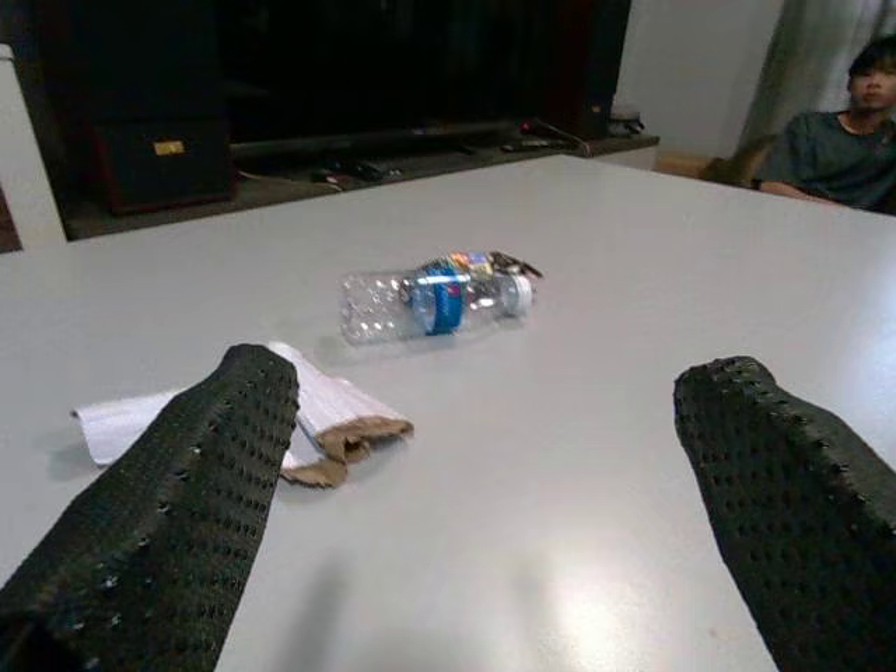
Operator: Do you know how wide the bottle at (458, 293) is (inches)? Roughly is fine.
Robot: 2 in.
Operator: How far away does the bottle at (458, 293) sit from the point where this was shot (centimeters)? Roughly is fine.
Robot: 39 cm.
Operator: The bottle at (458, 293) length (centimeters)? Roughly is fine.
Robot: 14 cm.
